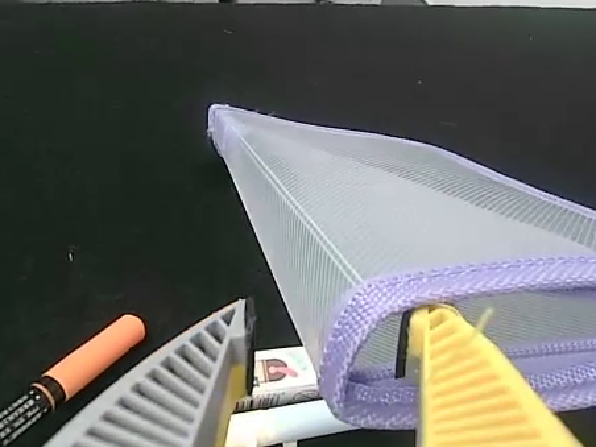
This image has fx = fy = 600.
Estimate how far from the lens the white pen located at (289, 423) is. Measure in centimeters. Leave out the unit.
20.1

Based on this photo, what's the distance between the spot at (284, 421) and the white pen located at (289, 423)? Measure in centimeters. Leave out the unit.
0.2

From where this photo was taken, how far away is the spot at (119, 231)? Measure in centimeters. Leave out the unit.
29.4

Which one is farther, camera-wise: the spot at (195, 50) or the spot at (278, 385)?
spot at (195, 50)

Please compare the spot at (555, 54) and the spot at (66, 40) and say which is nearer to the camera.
spot at (66, 40)

